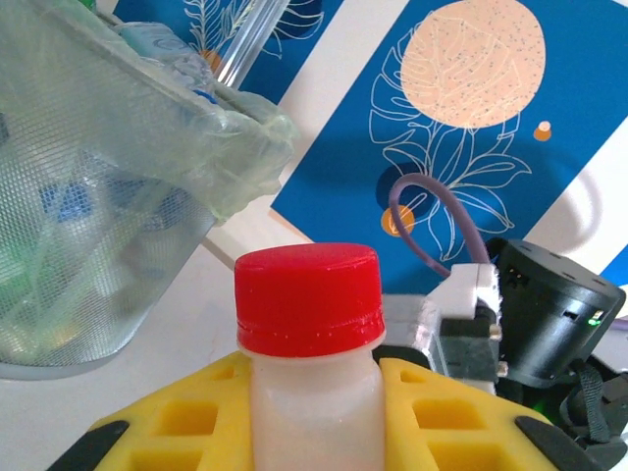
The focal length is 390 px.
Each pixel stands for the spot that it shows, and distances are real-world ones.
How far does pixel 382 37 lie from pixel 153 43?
0.507 metres

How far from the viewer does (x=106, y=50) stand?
0.218 meters

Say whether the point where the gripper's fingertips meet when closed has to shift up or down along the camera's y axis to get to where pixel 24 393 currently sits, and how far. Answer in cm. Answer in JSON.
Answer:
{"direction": "down", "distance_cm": 9.7}

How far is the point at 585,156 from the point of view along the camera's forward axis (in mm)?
607

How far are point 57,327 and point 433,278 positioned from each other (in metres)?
0.577

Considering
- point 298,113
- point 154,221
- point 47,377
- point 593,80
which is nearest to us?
point 154,221

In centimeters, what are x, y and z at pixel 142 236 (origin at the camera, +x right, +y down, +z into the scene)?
(-13.7, 0.2, 30.8)

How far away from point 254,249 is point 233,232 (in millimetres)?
63

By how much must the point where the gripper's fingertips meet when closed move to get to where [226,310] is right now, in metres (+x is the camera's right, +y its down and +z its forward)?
(-0.142, 0.085, 0.519)

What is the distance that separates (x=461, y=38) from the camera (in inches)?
25.99

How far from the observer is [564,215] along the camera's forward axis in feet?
2.047

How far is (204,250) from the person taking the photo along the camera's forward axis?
749 millimetres

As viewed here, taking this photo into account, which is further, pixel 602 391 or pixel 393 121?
pixel 393 121

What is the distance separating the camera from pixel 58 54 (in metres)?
0.220

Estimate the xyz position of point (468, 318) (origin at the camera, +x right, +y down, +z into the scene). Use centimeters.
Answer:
(5.4, 2.9, 13.4)

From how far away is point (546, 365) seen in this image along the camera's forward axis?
19.3 cm

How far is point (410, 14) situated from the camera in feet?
2.256

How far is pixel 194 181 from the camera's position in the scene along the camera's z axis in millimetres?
290

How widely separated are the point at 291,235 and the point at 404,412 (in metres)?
0.726

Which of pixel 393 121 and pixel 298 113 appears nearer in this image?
pixel 393 121

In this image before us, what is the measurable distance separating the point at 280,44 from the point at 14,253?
2.162 feet

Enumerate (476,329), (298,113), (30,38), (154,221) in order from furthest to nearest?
1. (298,113)
2. (154,221)
3. (30,38)
4. (476,329)

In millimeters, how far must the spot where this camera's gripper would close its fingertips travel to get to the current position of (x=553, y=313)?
146

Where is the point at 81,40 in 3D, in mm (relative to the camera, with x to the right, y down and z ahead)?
(-131, -109, 215)

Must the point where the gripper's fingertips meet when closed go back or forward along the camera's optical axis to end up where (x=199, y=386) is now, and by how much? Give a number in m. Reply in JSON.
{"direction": "back", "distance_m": 0.018}

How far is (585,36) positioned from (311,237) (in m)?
0.561

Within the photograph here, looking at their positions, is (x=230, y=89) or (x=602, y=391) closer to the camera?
(x=602, y=391)
